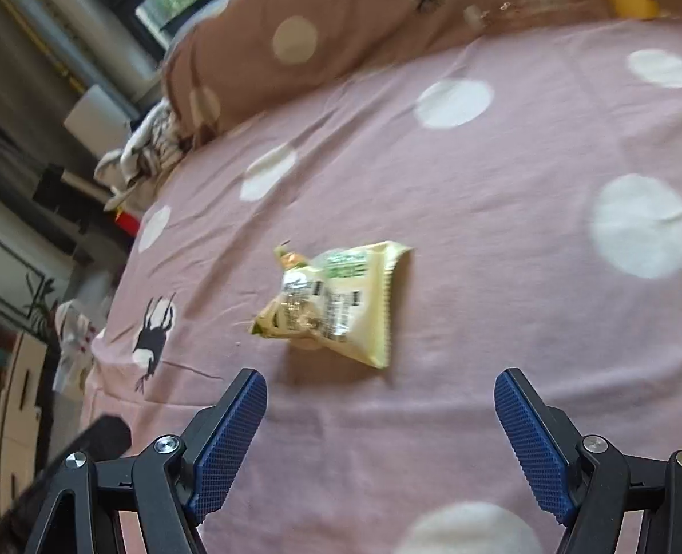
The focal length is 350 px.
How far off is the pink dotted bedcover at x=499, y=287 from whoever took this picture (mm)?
168

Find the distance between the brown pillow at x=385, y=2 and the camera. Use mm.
350

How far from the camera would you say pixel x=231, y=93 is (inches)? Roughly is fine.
19

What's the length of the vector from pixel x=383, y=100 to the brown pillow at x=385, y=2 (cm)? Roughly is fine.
19

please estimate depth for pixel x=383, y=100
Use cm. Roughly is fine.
31

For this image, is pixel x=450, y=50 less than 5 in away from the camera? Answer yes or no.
no

